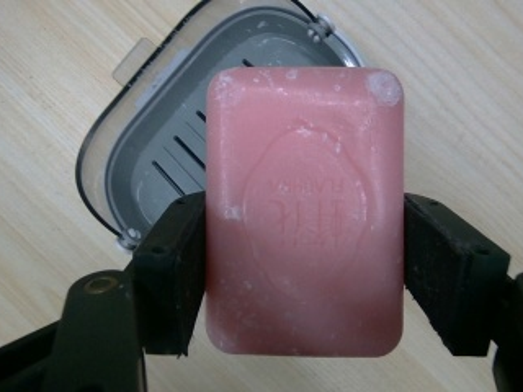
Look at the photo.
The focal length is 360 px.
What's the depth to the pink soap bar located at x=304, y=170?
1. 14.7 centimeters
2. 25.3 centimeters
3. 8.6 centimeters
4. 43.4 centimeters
3
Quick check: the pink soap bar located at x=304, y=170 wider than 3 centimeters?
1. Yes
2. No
1
